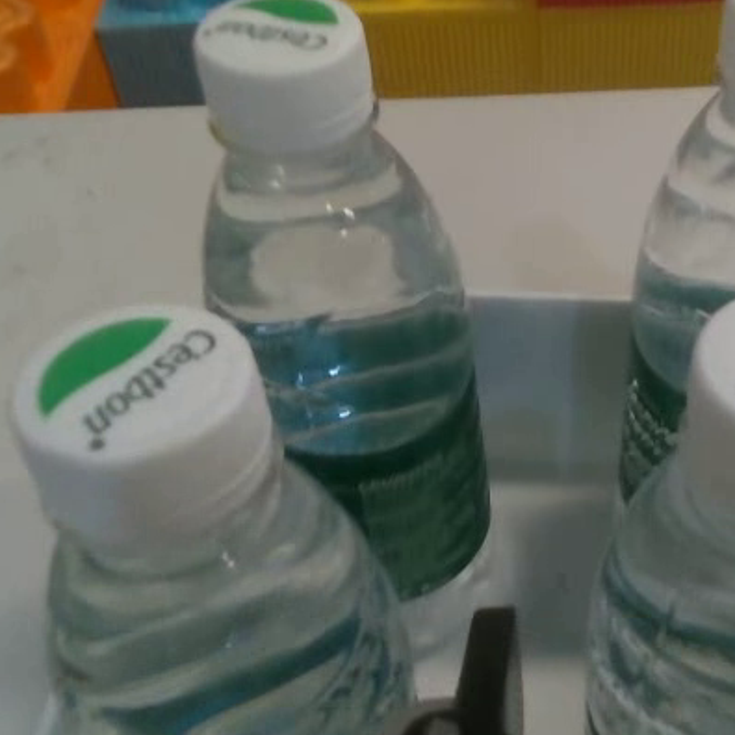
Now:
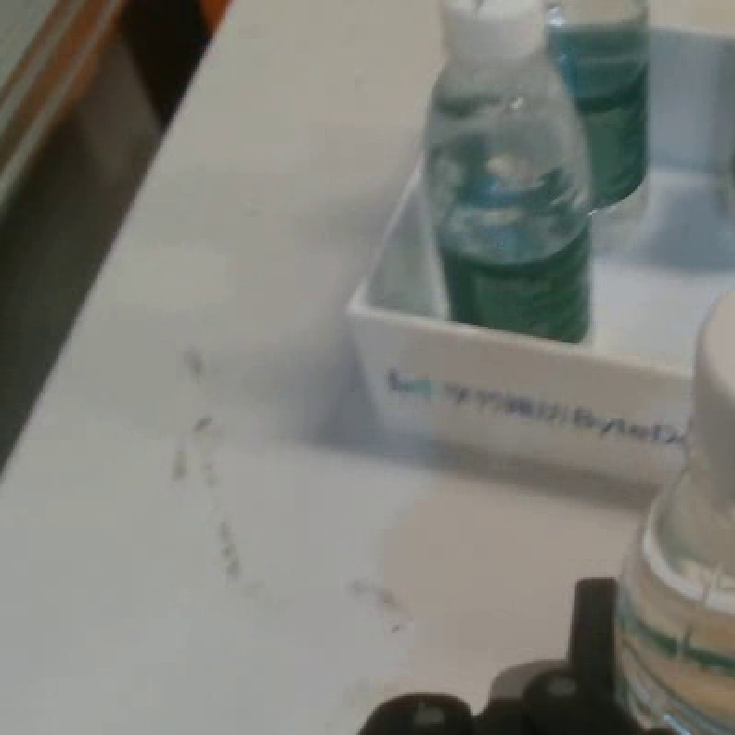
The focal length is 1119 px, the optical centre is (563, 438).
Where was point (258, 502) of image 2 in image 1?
out of view
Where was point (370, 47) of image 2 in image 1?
[42, 336]
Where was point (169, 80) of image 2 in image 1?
out of view
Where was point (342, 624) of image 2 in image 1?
out of view
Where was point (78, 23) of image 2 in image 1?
out of view
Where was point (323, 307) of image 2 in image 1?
out of view
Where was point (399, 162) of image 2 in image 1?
hidden
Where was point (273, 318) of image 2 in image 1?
out of view
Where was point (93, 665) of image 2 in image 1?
out of view
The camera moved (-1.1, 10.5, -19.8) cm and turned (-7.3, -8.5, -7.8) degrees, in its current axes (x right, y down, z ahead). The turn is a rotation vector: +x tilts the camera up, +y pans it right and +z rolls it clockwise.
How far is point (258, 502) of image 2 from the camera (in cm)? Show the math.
Same point in image 1: out of view, so can't triangulate
Estimated depth ~ 46.8 cm
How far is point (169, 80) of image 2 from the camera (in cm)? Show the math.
Same point in image 1: out of view, so can't triangulate
Estimated depth ~ 93.5 cm
